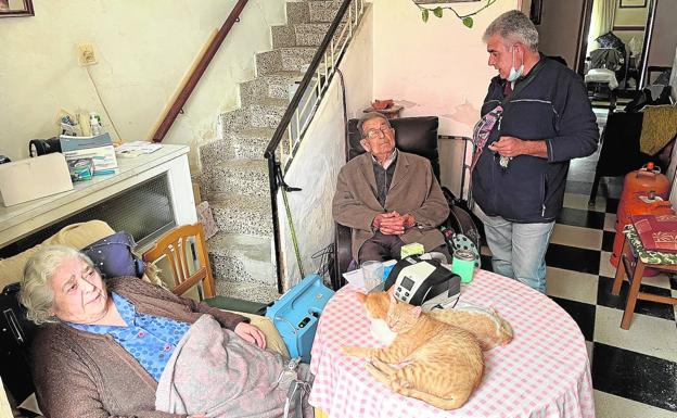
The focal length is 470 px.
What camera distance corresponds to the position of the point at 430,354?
1179 millimetres

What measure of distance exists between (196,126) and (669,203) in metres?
3.01

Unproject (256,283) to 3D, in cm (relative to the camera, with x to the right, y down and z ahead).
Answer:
(-52, 47, 298)

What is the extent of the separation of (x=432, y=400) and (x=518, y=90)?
4.43 feet

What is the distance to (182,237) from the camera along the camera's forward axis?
2070 millimetres

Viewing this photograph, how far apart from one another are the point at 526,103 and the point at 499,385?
1203 millimetres

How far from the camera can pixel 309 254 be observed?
2.91 metres

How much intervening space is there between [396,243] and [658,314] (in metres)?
1.46

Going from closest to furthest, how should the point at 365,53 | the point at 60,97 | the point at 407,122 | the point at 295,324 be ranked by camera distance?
1. the point at 295,324
2. the point at 60,97
3. the point at 407,122
4. the point at 365,53

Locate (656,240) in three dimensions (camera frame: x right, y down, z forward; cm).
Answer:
(154, 15, 227)

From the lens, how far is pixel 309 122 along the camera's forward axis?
2.79 m

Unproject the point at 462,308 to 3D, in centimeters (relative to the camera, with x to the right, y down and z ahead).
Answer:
(37, 30, 140)

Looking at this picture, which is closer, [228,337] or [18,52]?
[228,337]

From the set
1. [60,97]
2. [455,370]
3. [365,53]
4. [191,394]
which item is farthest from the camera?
[365,53]

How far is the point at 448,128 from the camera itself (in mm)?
3420

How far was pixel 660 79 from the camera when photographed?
475cm

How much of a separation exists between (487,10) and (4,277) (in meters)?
2.95

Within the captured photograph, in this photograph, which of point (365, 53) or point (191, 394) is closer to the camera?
point (191, 394)

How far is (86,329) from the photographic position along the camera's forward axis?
148 cm

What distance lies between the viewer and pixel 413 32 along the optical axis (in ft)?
10.8

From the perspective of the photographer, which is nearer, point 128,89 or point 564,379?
point 564,379

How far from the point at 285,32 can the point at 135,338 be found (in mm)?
3138

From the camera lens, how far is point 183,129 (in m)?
3.19
